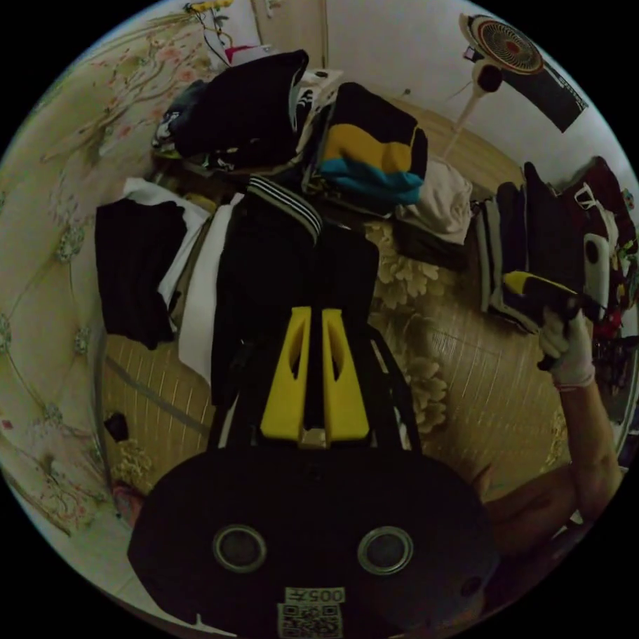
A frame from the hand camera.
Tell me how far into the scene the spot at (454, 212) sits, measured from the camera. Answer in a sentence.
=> Relative to the camera, the spot at (454, 212) sits at a depth of 39.9 centimeters.
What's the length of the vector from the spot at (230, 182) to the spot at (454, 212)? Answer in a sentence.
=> The real-world distance between the spot at (230, 182) and the spot at (454, 212) is approximately 63.4 centimeters.
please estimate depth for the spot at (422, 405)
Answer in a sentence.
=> Relative to the camera, the spot at (422, 405) sits at a depth of 43.5 centimeters.
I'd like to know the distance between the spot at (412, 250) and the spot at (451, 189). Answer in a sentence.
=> The vector from the spot at (412, 250) to the spot at (451, 189) has a length of 21.8 centimeters.
